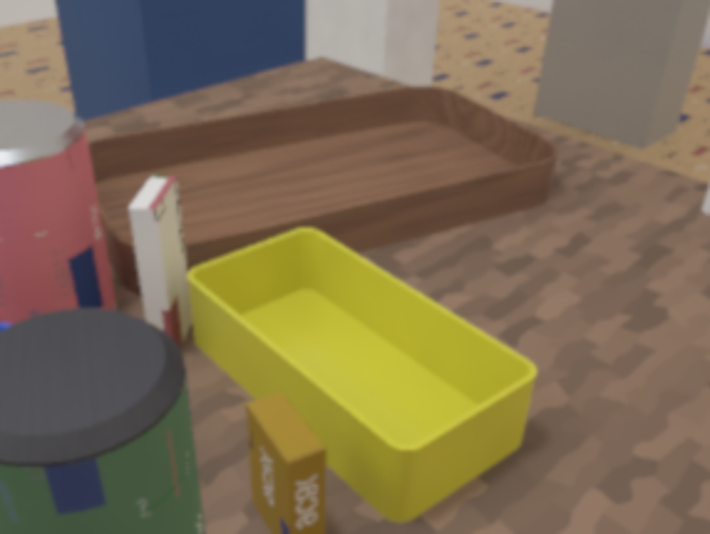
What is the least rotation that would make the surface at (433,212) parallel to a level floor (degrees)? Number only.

90

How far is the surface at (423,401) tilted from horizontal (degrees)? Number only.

0

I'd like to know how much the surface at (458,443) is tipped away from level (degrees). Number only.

90

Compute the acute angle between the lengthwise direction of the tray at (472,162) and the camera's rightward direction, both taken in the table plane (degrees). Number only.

29

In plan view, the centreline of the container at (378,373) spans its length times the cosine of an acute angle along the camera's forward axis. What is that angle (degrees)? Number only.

42

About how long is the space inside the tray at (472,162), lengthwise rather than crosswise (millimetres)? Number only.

306

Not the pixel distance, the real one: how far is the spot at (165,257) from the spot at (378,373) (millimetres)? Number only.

117

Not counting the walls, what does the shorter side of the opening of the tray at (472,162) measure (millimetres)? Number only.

166

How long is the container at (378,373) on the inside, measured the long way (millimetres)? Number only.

156

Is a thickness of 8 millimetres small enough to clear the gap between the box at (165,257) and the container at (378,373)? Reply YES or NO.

NO

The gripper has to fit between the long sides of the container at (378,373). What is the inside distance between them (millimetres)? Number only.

76

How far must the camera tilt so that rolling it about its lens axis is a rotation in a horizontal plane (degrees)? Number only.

59

